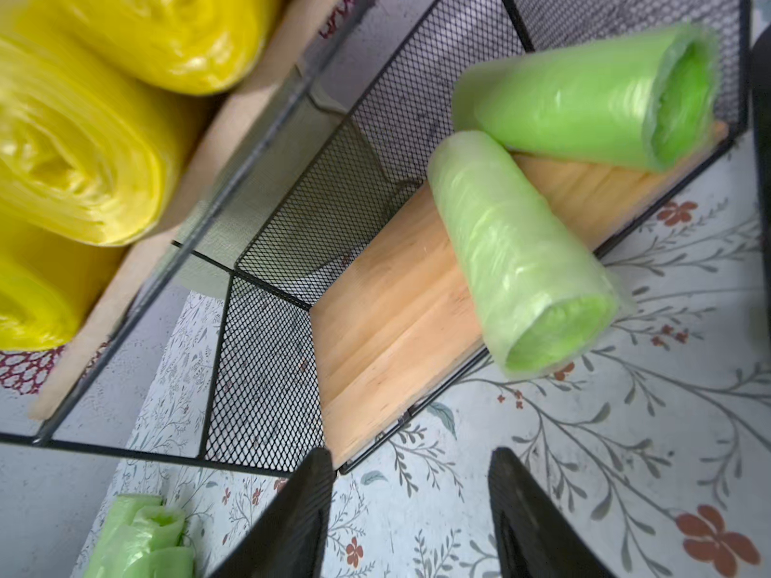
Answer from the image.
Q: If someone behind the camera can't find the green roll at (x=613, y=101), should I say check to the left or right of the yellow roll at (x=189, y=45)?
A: right
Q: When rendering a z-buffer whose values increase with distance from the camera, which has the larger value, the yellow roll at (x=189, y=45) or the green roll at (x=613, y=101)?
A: the green roll
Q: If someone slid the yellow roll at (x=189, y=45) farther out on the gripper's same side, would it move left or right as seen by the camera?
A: left
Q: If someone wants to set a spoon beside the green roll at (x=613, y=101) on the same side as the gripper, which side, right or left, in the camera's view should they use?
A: left
